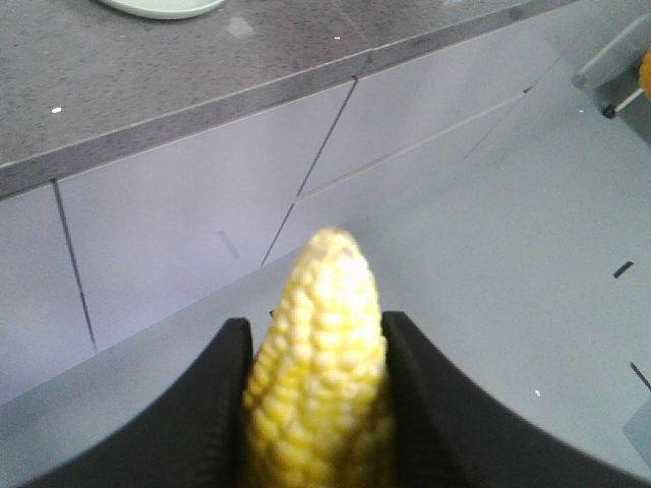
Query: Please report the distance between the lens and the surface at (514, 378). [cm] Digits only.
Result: 144
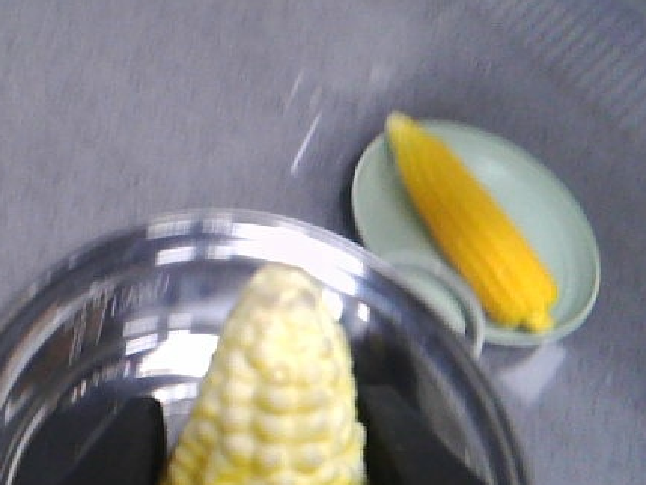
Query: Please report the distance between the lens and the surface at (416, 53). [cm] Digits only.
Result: 70
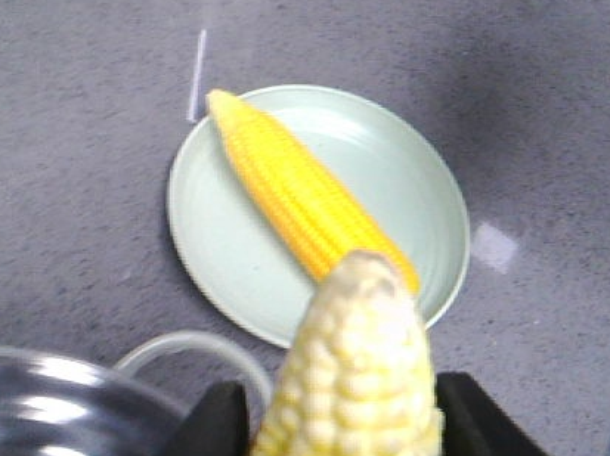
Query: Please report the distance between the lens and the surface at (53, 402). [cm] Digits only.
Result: 27
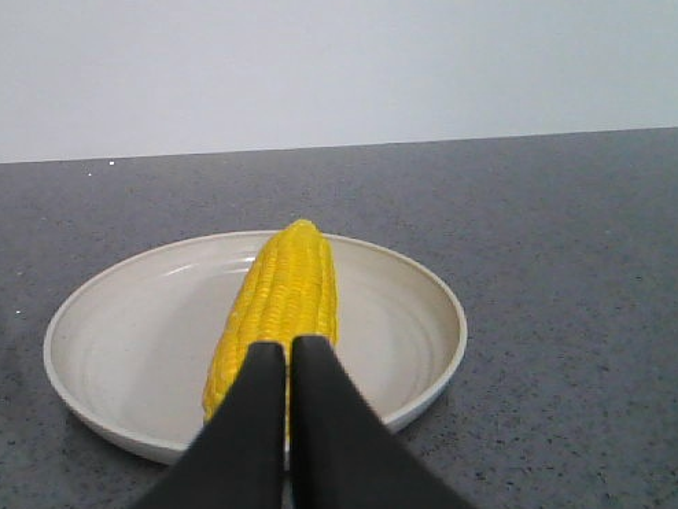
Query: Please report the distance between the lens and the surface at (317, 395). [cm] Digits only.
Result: 10
